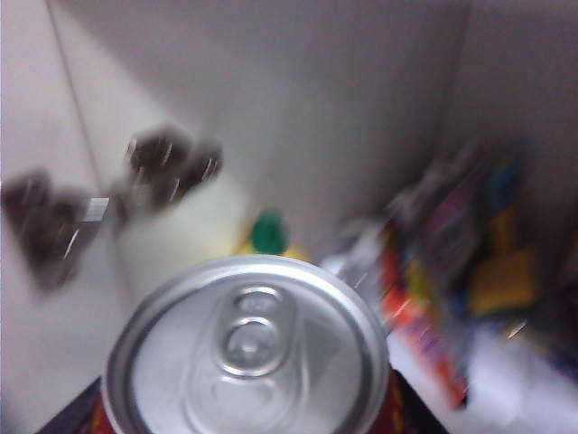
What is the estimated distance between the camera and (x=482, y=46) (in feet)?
1.943

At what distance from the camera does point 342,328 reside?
0.289 feet

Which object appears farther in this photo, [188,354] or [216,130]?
[216,130]

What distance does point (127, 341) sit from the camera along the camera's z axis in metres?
0.083

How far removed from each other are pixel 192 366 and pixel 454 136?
0.675m

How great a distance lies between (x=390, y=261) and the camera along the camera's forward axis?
436 millimetres

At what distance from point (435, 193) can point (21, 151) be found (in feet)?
1.597

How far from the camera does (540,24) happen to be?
541mm

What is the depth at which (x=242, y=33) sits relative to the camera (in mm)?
252

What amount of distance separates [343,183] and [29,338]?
0.318 metres

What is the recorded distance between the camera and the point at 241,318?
0.286ft

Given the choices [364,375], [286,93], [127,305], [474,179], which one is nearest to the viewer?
[364,375]

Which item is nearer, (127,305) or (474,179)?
(127,305)

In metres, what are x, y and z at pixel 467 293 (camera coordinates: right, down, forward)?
(0.214, 0.096, 0.510)

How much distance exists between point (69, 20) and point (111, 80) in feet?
0.101

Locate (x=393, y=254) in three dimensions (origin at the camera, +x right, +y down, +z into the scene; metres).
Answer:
(0.107, 0.042, 0.442)

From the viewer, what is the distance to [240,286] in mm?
94
